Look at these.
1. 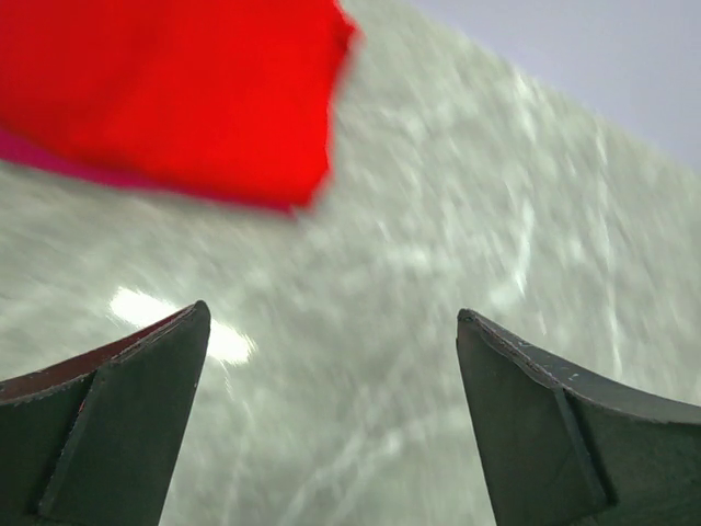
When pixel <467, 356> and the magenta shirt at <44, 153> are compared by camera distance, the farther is the magenta shirt at <44, 153>.
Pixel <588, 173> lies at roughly 487 mm from the camera.
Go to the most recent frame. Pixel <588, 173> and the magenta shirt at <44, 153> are 522 mm apart.
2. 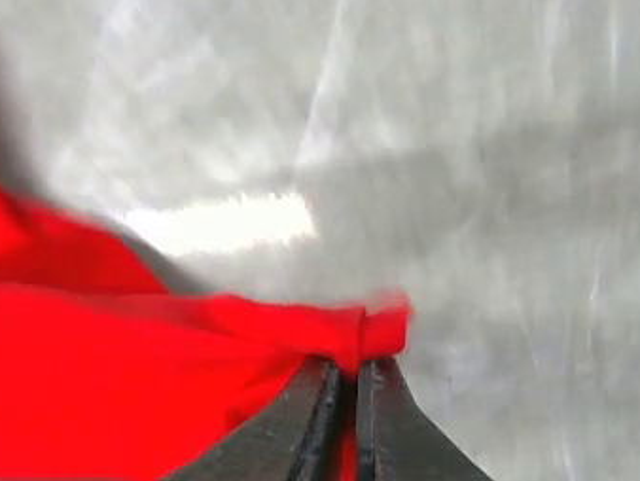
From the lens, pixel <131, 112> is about 374 mm away.
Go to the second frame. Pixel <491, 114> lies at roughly 341 mm from the camera.
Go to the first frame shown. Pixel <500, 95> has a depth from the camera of 481 mm.
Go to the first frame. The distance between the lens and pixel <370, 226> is 385 mm.
